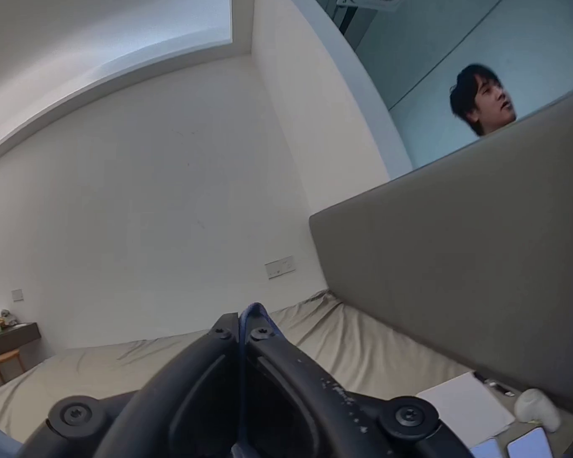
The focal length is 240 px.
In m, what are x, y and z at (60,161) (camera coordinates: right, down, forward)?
(-1.689, -0.496, 1.183)

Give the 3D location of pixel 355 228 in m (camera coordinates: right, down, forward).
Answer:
(0.254, -0.001, 0.850)

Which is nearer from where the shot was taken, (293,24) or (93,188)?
(293,24)

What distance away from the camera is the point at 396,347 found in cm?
66.0

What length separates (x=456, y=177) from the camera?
38.8 centimetres

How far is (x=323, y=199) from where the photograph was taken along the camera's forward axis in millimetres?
1267

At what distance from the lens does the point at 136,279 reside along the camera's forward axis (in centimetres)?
127.2

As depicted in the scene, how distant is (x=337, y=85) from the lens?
75.5 centimetres

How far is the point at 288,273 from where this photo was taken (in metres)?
1.454

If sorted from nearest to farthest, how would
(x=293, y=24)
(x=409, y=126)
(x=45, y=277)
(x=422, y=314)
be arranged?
(x=422, y=314)
(x=293, y=24)
(x=45, y=277)
(x=409, y=126)

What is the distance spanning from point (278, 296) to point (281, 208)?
1.783ft

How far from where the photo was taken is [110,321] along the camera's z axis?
3.976 ft

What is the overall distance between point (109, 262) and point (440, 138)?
18.311 feet

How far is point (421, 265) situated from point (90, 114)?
2.190 meters

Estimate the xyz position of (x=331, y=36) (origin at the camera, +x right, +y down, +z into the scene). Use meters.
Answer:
(0.209, -0.736, 0.716)

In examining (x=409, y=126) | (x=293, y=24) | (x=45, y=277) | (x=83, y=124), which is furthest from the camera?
(x=409, y=126)

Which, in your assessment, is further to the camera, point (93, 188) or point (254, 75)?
point (254, 75)

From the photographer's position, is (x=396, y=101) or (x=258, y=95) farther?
(x=396, y=101)

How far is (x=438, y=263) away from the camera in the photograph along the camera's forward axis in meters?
0.489

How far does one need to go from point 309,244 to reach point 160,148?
116.1 centimetres

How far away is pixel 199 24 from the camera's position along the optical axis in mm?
1356

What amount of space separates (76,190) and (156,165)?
26.13 inches

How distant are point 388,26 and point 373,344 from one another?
642.6 centimetres
